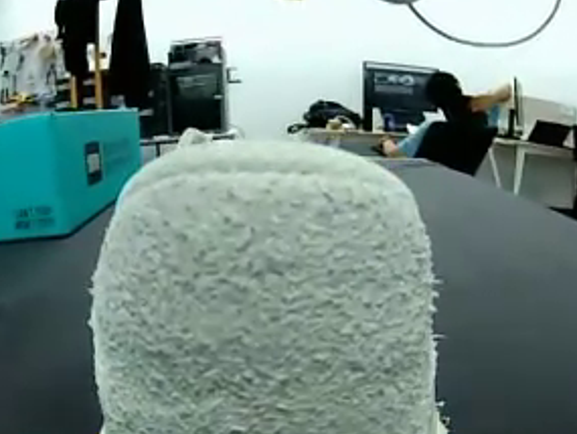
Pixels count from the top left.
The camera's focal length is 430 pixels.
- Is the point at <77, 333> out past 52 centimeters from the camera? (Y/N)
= N
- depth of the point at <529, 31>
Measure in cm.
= 308.9
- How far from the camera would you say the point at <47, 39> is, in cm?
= 287.3
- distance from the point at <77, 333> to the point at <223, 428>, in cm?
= 21.9
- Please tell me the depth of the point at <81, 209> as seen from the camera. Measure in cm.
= 48.3
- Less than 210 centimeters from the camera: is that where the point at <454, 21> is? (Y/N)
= N
